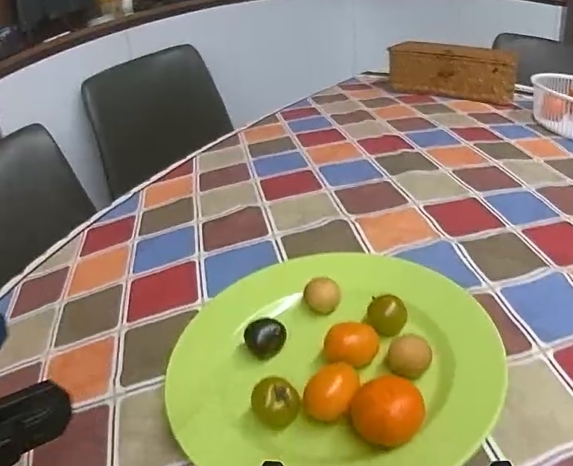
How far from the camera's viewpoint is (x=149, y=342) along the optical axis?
34.9cm

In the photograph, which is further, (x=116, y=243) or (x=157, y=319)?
(x=116, y=243)

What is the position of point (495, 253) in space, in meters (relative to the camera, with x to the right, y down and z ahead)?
(0.185, 0.014, 0.383)

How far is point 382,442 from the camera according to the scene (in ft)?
0.722

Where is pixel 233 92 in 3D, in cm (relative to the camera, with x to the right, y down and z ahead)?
(-18.3, -45.6, 144.0)

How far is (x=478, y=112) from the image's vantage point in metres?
0.768

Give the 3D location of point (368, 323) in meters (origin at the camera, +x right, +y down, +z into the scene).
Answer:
(0.057, 0.063, 0.313)

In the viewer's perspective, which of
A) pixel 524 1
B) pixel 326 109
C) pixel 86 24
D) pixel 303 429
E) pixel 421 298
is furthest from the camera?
pixel 524 1

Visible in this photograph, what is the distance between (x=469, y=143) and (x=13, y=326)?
624 mm

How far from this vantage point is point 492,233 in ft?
1.353

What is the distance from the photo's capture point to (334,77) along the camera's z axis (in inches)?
74.74

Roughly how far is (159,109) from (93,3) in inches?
23.80

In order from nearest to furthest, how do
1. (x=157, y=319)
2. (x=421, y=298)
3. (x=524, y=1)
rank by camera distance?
(x=421, y=298), (x=157, y=319), (x=524, y=1)

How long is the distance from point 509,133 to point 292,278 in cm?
49.6

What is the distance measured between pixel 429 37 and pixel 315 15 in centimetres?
49.5

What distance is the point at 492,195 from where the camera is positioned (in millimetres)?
481

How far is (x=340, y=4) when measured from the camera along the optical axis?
180.2 centimetres

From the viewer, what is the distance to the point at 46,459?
0.264 meters

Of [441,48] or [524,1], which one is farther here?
[524,1]

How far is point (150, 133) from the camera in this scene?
43.24 inches

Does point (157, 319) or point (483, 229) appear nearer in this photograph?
point (157, 319)

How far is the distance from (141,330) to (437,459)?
0.843 ft

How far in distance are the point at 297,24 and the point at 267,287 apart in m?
1.507
